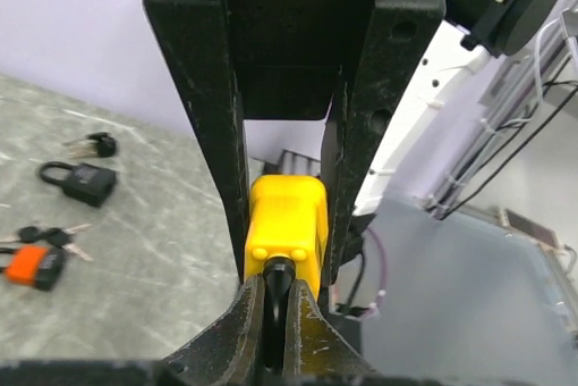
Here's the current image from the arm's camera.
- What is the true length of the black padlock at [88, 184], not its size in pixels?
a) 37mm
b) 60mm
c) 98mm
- c) 98mm
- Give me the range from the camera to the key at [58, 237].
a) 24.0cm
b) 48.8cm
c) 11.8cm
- b) 48.8cm
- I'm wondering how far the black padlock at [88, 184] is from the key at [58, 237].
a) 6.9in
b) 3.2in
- b) 3.2in
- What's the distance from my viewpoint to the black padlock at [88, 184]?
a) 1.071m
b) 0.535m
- b) 0.535m
